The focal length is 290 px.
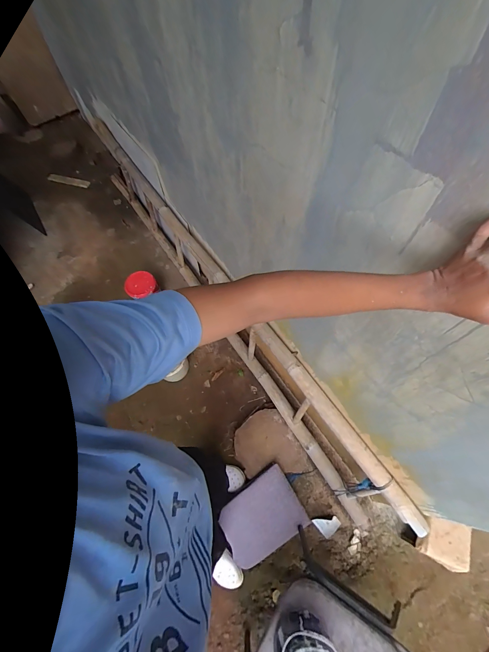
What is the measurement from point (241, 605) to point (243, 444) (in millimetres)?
654

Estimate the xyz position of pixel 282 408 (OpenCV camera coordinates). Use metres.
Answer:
(0.193, 0.421, 1.467)

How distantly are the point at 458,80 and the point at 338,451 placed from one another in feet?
4.843

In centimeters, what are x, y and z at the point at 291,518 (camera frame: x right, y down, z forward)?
(21.8, 89.4, 133.3)

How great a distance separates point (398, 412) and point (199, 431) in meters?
1.059

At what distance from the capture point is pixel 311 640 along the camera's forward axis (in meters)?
0.747

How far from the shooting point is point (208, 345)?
172.0 centimetres

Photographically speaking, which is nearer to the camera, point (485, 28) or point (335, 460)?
point (485, 28)

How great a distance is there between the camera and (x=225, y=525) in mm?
1256

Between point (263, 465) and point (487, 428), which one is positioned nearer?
point (487, 428)

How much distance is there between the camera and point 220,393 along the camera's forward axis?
1.632 metres

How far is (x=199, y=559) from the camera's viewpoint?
17.63 inches

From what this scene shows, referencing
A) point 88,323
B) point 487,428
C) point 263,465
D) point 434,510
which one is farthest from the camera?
point 263,465

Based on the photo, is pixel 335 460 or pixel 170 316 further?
pixel 335 460

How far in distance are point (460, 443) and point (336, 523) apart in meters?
0.982

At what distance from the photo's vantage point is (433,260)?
0.453 m

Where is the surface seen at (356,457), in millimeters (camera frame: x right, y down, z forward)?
(417, 491, 1073)

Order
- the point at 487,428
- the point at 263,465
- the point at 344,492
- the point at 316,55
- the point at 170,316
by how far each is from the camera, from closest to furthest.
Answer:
1. the point at 170,316
2. the point at 316,55
3. the point at 487,428
4. the point at 344,492
5. the point at 263,465

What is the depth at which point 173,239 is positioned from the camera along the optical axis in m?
2.006

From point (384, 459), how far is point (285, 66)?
1.122 m

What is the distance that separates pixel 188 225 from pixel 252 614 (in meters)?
1.872

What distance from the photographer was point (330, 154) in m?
0.524

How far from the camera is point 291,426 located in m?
1.432
